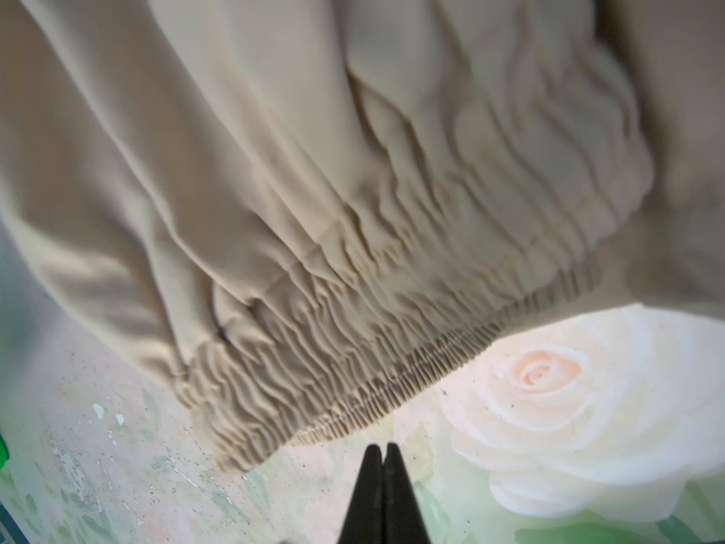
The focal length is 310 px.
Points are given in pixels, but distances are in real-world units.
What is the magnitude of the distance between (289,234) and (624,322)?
15.1cm

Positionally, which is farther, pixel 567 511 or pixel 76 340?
pixel 76 340

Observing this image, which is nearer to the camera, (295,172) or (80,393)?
(295,172)

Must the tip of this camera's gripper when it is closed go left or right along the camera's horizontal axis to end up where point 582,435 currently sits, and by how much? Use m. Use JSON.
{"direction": "right", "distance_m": 0.111}

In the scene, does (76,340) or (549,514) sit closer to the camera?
(549,514)

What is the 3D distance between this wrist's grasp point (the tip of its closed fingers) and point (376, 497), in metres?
0.023

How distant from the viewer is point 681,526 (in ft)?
0.463

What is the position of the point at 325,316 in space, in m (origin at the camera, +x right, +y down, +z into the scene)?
(-0.012, 0.014, 0.101)

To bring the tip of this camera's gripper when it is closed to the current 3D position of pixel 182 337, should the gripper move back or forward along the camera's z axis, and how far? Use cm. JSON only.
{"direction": "forward", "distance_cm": 2.1}

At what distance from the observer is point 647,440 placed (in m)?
0.140

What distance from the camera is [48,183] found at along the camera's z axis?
0.119 meters

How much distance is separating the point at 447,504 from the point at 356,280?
0.595 ft

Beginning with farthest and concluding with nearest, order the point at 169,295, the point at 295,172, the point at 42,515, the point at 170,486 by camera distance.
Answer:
the point at 42,515 → the point at 170,486 → the point at 169,295 → the point at 295,172

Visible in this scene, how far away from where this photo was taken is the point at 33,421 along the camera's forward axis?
0.450 m

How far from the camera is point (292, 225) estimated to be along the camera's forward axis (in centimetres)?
10.2

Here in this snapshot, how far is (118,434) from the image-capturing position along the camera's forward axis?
1.172 feet

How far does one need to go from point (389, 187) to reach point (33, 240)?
0.129 metres

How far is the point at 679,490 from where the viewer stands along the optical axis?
138 mm

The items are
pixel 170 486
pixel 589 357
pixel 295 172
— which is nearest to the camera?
pixel 295 172

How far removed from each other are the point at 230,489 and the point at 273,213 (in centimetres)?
29.8

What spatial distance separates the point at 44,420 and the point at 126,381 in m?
0.238

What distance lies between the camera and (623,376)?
5.47 inches

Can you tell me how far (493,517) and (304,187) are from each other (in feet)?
0.701

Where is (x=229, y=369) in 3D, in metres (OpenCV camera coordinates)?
(-0.046, 0.032, 0.107)

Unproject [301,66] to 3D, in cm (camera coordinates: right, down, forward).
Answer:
(-1.6, -5.0, 8.2)

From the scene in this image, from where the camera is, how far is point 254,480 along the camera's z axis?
274mm

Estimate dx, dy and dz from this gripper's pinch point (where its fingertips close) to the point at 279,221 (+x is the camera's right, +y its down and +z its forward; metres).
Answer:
(-0.031, -0.068, 0.011)
